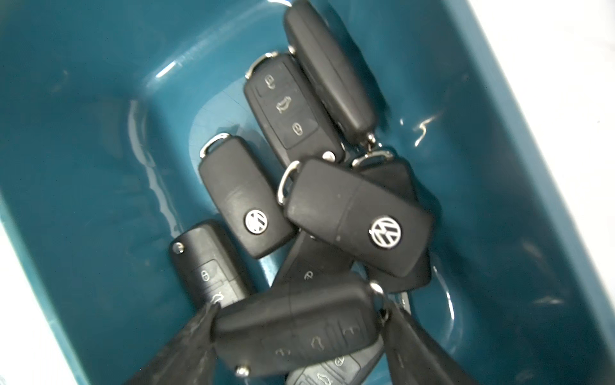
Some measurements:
[request] If the VW key at pixel column 351, row 213 tows the black car key at pixel column 233, row 177 behind it, which way is the pair heading in the image, right or left?
[reply] Right.
[request] In the camera view, does sliding the VW key at pixel column 351, row 213 toward the black car key at pixel column 233, row 177 mean moving it left or right?
[reply] Left.
